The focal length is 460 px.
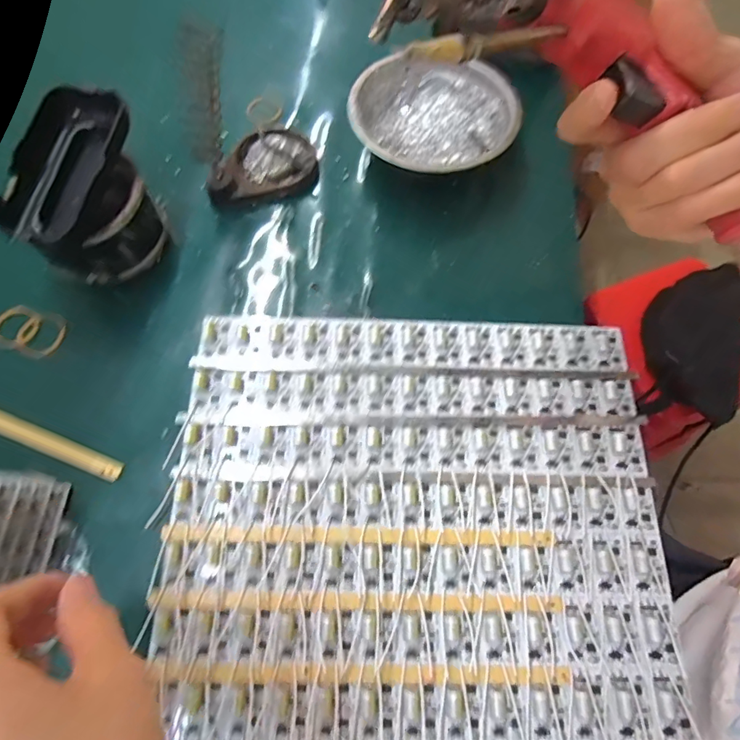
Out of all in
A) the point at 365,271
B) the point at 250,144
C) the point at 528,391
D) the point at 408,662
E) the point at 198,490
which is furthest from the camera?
the point at 250,144

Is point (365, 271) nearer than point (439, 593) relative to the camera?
No

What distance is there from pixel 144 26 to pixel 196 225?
0.376 metres

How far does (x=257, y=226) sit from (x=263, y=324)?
8.4 centimetres

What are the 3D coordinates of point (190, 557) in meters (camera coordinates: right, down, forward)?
(-0.103, 0.108, 0.265)

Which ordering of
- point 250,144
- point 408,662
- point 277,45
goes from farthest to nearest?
1. point 277,45
2. point 250,144
3. point 408,662

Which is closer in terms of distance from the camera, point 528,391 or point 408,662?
point 408,662

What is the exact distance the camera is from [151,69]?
55.0 cm

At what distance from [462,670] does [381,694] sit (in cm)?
4.5

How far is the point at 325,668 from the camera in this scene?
24.4 centimetres

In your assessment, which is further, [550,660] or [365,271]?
[365,271]

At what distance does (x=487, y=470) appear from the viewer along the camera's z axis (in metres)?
0.287

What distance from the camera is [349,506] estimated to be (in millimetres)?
277

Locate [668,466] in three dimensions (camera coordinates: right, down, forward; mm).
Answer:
(547, 178, 832)

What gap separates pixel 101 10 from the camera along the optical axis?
1.828ft

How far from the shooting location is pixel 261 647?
24.9cm

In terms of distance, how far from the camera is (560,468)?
28.7 centimetres

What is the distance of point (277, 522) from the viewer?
274 mm

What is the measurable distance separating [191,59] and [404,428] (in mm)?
507

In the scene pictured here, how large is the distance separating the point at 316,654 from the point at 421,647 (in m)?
0.058

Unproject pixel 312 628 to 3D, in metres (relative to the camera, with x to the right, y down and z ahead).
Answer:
(-0.032, 0.142, 0.251)

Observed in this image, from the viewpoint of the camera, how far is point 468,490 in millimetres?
282

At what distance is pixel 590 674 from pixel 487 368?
184 mm
